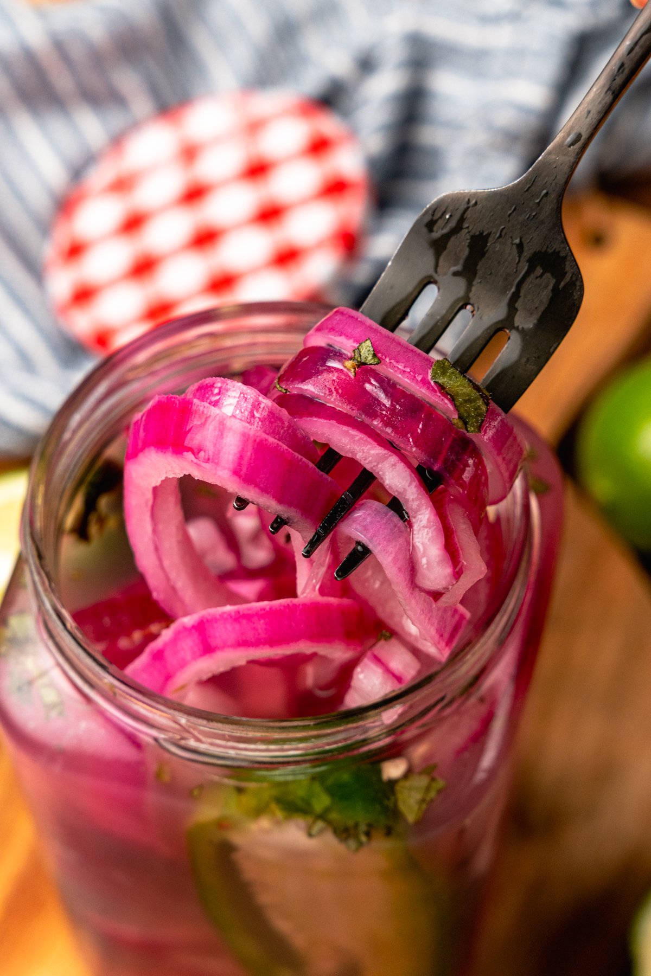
What's the grasp width for the jar mouth at pixel (166, 712)? Use a full sentence. Answer: The width of the jar mouth at pixel (166, 712) is 6.8 cm.
From end to end, how long is the red and white checkered lid at pixel (208, 214)? Use a full sentence. Answer: Measured along its longest side, the red and white checkered lid at pixel (208, 214) is about 9.2 cm.
How far does the camera sit from the jar mouth at pixel (166, 712)? Use a full sentence. Answer: The estimated depth of the jar mouth at pixel (166, 712) from the camera is 18.5 cm.
